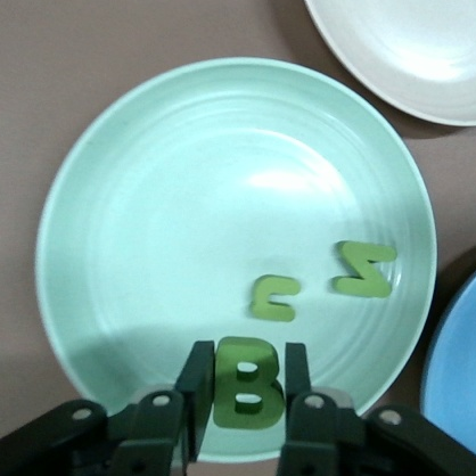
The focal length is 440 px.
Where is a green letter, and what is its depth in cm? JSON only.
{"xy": [248, 402], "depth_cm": 14.9}
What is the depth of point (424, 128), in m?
0.266
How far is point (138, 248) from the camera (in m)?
0.222
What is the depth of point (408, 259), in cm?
24.2
